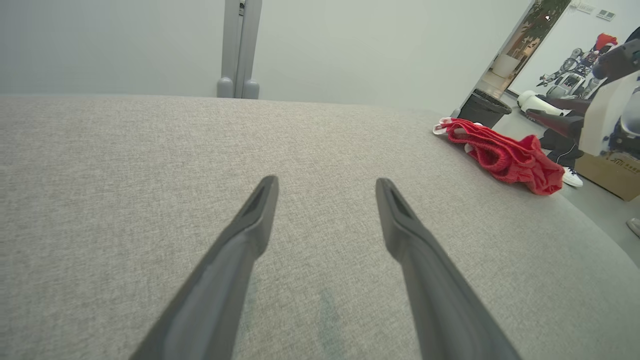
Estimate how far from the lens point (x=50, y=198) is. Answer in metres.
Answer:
approximately 0.137 metres
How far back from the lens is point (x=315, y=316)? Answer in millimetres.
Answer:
approximately 135 millimetres
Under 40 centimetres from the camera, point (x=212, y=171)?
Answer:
yes
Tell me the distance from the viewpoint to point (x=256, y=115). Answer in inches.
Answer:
approximately 11.4 inches
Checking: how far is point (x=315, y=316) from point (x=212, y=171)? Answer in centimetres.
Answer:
approximately 12.9 centimetres
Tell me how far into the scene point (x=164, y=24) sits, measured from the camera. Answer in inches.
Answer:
approximately 19.5 inches
